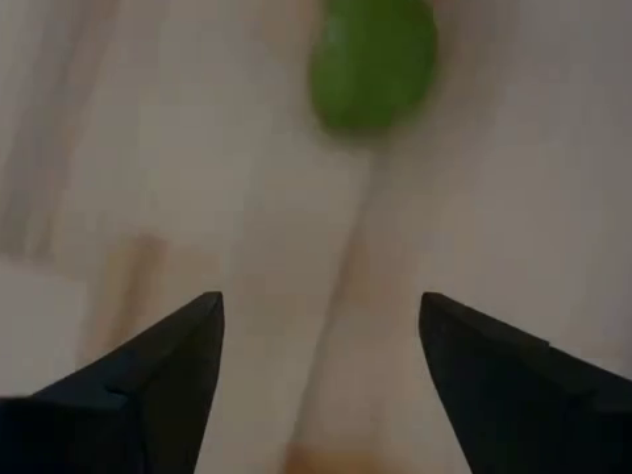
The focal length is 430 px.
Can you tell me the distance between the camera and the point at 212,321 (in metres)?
0.091

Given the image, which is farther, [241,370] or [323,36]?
[241,370]

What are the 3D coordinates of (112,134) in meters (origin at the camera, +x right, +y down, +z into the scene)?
(-0.080, -0.040, 0.163)

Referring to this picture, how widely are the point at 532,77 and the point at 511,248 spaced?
7.1cm

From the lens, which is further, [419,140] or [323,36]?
[419,140]

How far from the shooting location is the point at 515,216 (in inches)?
7.17

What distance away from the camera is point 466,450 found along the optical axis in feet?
0.286

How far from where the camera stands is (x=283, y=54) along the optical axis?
16.9 centimetres

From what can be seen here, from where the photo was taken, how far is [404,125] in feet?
0.575

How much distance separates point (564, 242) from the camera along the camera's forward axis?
0.607 ft

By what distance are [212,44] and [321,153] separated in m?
0.061

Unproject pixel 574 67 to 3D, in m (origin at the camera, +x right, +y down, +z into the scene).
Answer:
(0.107, -0.070, 0.182)

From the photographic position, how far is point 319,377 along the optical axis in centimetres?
17.5

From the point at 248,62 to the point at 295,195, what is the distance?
5.6 centimetres

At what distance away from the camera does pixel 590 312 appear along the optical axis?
0.616 ft

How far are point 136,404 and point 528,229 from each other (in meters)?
0.172
